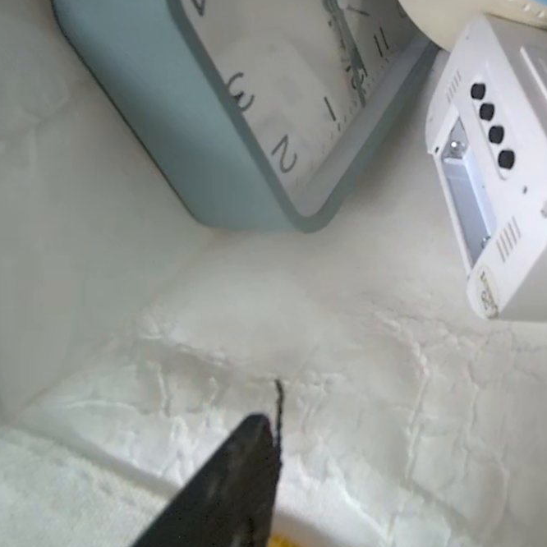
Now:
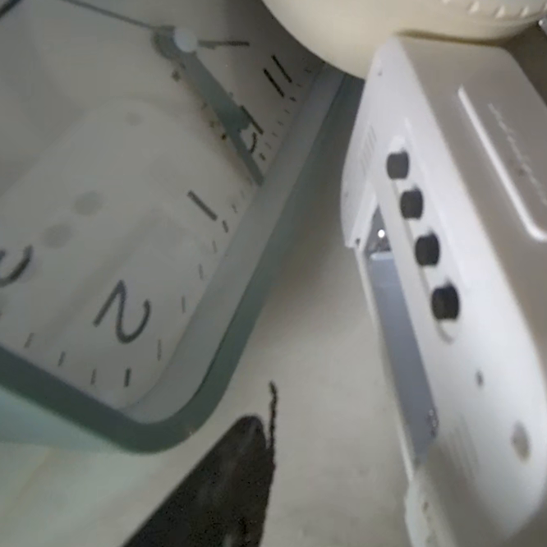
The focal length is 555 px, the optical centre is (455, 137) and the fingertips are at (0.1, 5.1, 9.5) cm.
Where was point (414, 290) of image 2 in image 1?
[484, 158]
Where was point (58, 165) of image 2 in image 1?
[272, 56]
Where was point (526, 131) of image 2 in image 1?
out of view
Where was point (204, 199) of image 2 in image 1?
[332, 105]
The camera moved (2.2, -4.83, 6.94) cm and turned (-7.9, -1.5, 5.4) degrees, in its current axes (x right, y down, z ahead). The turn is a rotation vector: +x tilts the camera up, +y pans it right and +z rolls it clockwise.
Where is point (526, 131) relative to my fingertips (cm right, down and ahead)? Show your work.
In image 1: out of view, so can't triangulate
Depth ~ 9.8 cm
Right of the camera = (x - centre x) * depth / focal length = (526 - 455) * 9.8 / 555 = 1.3 cm
Down from the camera = (y - centre y) * depth / focal length = (131 - 137) * 9.8 / 555 = -0.1 cm
Offset = (right, down, depth) - fingertips = (1.3, -0.1, 9.8) - (0.1, 5.1, 9.5) = (1.2, -5.2, 0.3) cm
Would the fingertips close on that exact spot? no
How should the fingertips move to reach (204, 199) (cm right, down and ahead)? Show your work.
In image 1: (332, 105)
Lens distortion: small
With the camera's turn undone = (332, 105) rotated by (7.9, 1.5, -5.4) degrees = (339, 39)
Parallax in y = 39 - 199 = -160 px
Pixels from centre = 39 - 137 = -98 px
Depth = (focal length * move down - pixels from centre * move ahead) / parallax = (555 * (-4.83) - (-98) * 6.94) / (-160) = (-2680.65 - (-680.12)) / (-160) = -2000.53 / (-160) = 12.5 cm
Right of the camera = (x - centre x) * depth / focal length = (204 - 455) * 12.5 / 555 = -5.7 cm
Down from the camera = (y - centre y) * depth / focal length = (199 - 137) * 12.5 / 555 = 1.4 cm
Offset = (right, down, depth) - fingertips = (-5.7, 1.4, 12.5) - (0.1, 5.1, 9.5) = (-5.8, -3.7, 3.0) cm
Would the fingertips close on that exact spot? no
